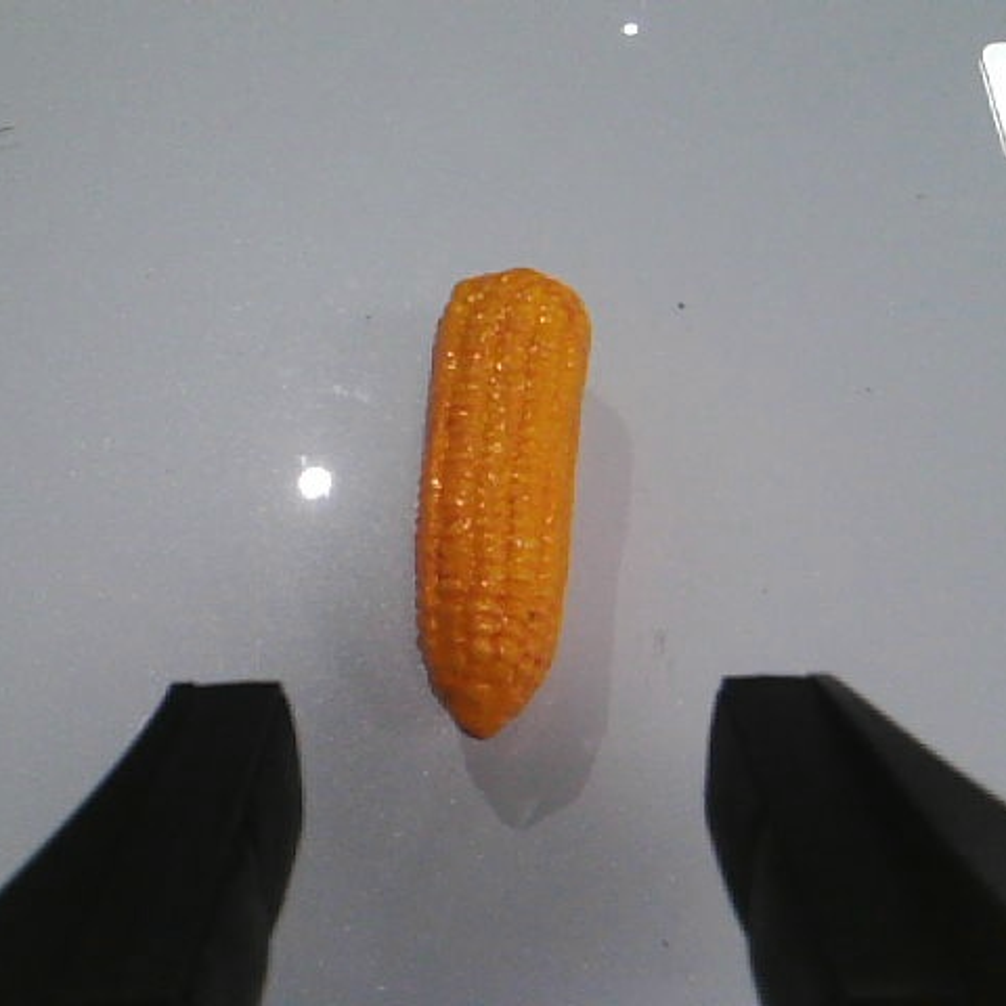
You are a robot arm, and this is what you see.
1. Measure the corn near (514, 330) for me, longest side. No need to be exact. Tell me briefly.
133mm or so.
